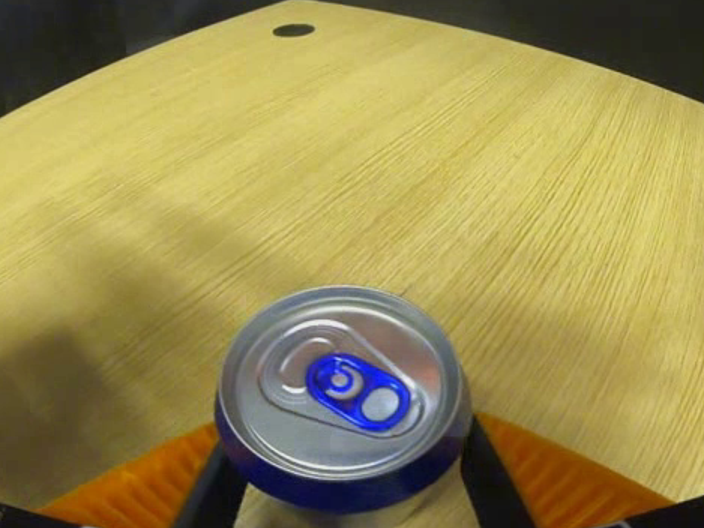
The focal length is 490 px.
For this image, determine the depth of the blue pop can at column 342, row 404. Reply in plain English.
Maybe 107 millimeters.
For this image, determine the depth of the spot at column 297, row 87. Reply in plain English.
Maybe 412 millimeters.
For this image, determine the depth of the spot at column 437, row 221. Reply in plain English.
Maybe 279 millimeters.
For this image, determine the depth of the spot at column 323, row 309. Reply in plain English.
Maybe 118 millimeters.
For this image, determine the depth of the spot at column 526, row 462. Reply in plain English.
Maybe 116 millimeters.
For this image, determine the depth of the spot at column 324, row 248. Reply in plain English.
Maybe 267 millimeters.
Depth estimate for the spot at column 635, row 44, please. Reply in plain English.
Maybe 396 millimeters.
From where this photo was taken, how far away is the spot at column 694, row 327? Reply in plain English.
211 millimeters from the camera.
